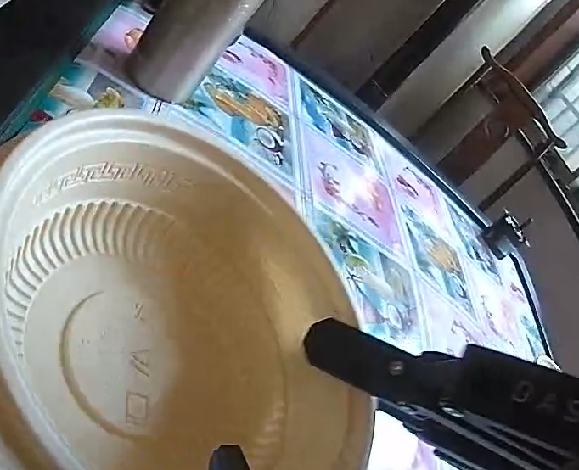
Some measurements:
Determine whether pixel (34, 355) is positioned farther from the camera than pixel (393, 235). No.
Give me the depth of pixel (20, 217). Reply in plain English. It's roughly 0.14 m from the lens.
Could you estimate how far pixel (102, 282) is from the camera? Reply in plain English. The depth is 0.17 m.
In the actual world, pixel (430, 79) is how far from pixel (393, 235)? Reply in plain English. 1.85 m
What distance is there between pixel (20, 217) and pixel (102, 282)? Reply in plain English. Estimated: 0.04 m.
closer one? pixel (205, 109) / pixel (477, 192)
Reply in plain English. Pixel (205, 109) is the nearer one.
